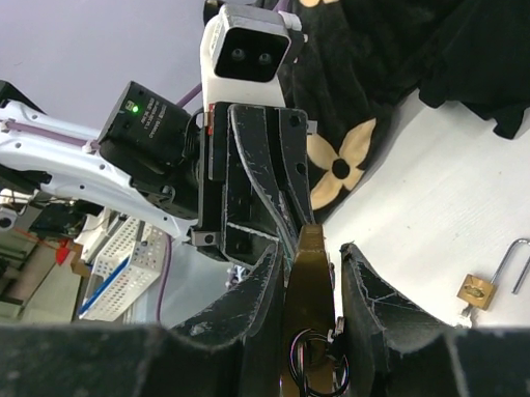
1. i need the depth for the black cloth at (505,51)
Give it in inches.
16 inches.
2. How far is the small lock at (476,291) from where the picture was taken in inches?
15 inches.
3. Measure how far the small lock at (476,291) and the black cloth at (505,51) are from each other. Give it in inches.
9 inches.
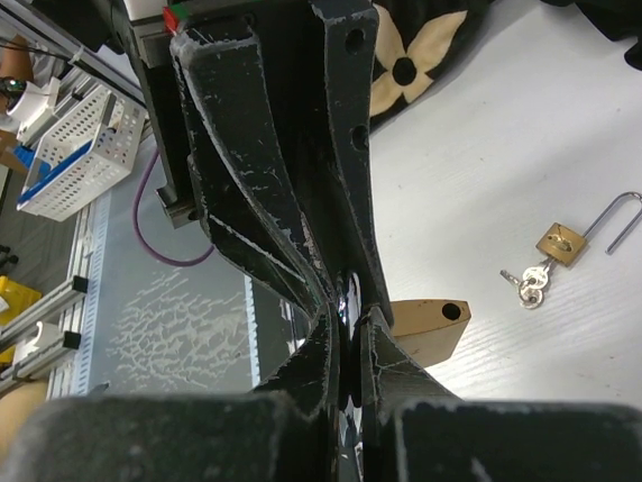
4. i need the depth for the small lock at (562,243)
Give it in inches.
14 inches.
